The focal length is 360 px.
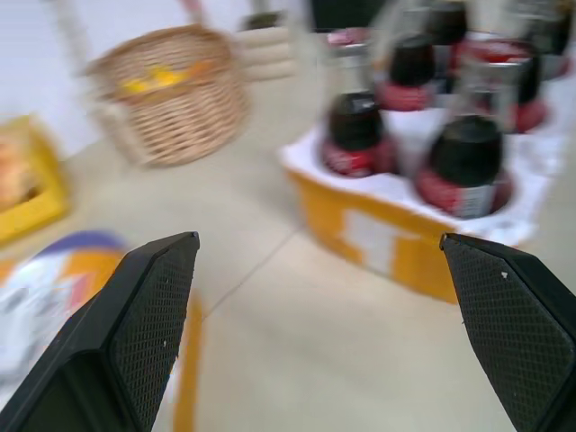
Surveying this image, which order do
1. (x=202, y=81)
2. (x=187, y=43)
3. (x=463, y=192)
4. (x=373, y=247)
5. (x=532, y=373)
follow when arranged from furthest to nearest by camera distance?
(x=187, y=43) → (x=202, y=81) → (x=373, y=247) → (x=463, y=192) → (x=532, y=373)

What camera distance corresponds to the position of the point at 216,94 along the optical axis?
1.431 ft

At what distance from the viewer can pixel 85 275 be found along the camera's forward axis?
23.2 cm

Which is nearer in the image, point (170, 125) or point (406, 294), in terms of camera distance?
point (406, 294)

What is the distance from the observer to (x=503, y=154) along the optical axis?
19.4 centimetres

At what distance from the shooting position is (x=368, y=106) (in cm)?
22.6

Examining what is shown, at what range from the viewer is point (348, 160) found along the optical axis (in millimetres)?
244

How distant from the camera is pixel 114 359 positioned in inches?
2.27

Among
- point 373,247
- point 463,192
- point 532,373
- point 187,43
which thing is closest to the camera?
point 532,373

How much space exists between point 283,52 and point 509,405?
56.1 cm

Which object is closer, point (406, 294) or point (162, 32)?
point (406, 294)

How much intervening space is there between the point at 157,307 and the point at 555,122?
28.8 centimetres

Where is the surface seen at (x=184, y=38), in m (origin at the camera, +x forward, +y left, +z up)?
(0.518, 0.148, 0.262)

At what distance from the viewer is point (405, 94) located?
28.0 cm

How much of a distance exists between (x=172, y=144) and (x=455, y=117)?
1.133ft

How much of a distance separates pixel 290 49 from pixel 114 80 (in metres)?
0.259

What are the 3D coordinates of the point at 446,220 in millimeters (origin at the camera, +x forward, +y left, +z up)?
(202, -92, -2)

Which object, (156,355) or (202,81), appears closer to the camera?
(156,355)

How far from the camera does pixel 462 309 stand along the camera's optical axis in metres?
0.093

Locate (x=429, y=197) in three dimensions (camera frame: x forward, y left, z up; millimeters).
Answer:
(213, -86, 11)

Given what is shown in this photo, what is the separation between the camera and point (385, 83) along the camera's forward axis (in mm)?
284

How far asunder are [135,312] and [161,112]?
1.291ft
